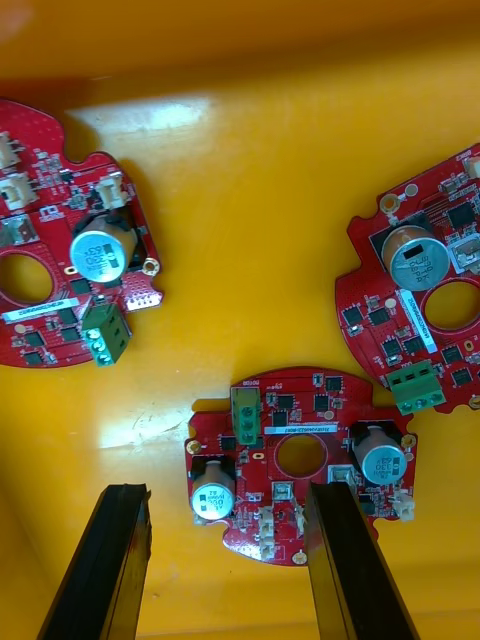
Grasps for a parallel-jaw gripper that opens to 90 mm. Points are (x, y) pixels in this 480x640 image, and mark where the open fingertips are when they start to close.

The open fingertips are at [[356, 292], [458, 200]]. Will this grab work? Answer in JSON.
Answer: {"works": true}

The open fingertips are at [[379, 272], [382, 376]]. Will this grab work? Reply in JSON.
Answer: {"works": false, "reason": "finger_hits_object"}

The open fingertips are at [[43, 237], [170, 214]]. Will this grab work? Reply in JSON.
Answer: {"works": true}

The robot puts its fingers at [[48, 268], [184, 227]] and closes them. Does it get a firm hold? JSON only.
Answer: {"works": true}

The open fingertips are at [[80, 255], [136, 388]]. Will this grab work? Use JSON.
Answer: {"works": false, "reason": "blocked"}

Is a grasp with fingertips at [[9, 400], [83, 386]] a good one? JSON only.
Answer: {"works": false, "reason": "misses"}

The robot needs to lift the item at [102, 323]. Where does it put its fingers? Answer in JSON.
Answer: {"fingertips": [[67, 338], [152, 319]]}

